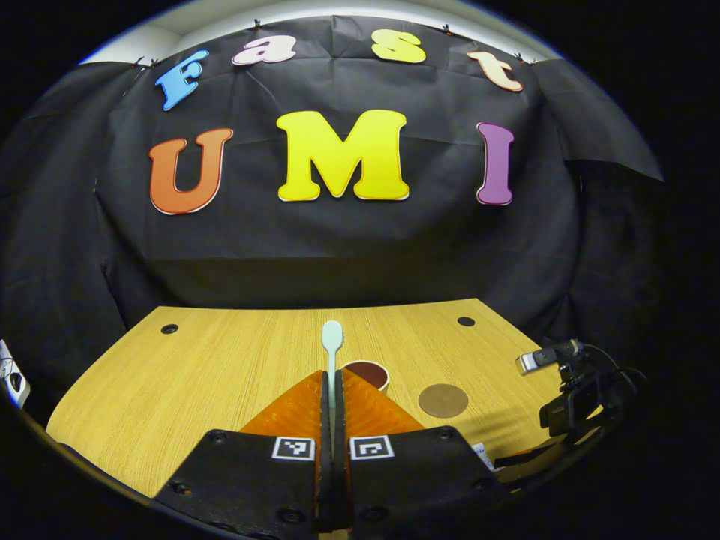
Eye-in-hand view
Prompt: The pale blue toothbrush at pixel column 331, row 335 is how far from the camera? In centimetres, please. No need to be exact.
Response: 16 centimetres

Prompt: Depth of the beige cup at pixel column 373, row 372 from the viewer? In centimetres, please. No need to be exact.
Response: 32 centimetres

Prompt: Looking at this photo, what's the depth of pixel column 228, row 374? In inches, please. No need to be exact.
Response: 14 inches

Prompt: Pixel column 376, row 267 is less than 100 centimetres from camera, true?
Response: yep

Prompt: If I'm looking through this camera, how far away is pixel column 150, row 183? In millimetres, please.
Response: 459 millimetres

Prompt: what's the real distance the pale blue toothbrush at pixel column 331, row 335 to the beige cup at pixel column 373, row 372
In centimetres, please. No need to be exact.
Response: 20 centimetres

